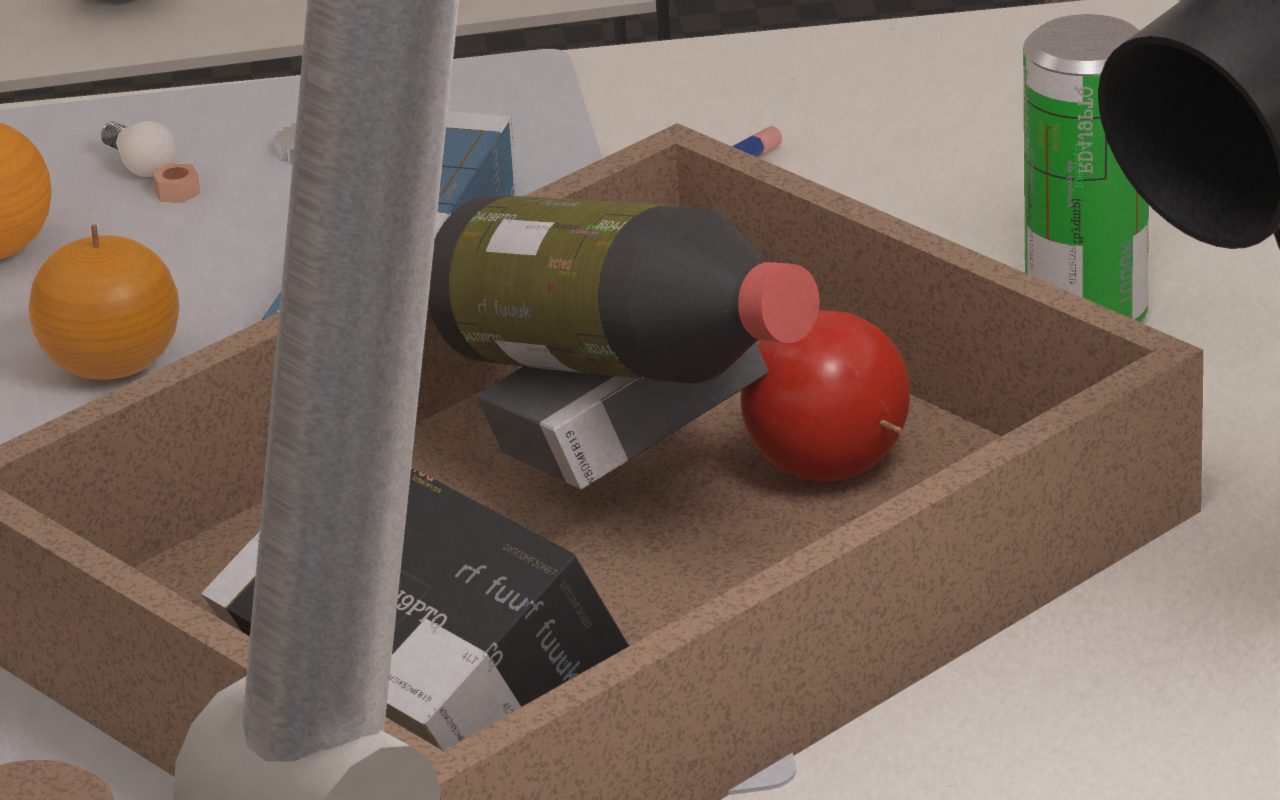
Could you estimate how far pixel (1018, 186) is from the camera (m)? Just the number.
2.04
please estimate depth for the bottle seen at (610, 288)
Use m. Just the number.
1.71
Determine whether pixel (800, 630) is positioned farther from the camera than the nut seen at (176, 183). Answer yes or no.
no
Depth reading at the can seen at (1079, 171) (m)? Just the number.
1.87
